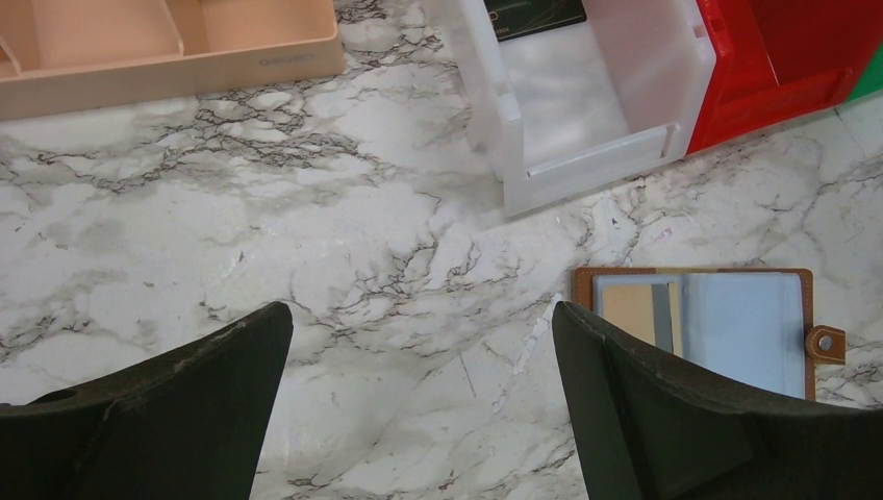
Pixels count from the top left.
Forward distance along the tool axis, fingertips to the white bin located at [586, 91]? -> Approximately 7.8in
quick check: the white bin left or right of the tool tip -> Right
